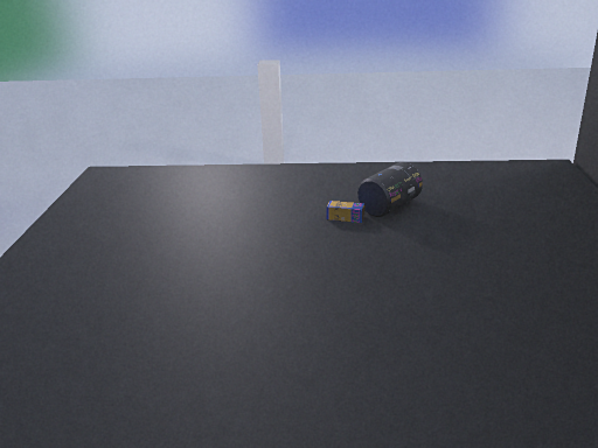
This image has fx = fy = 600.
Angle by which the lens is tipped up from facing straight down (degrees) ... 63 degrees
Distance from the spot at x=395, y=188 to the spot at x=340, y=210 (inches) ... 4 in
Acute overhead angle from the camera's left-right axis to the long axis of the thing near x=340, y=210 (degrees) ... 16 degrees
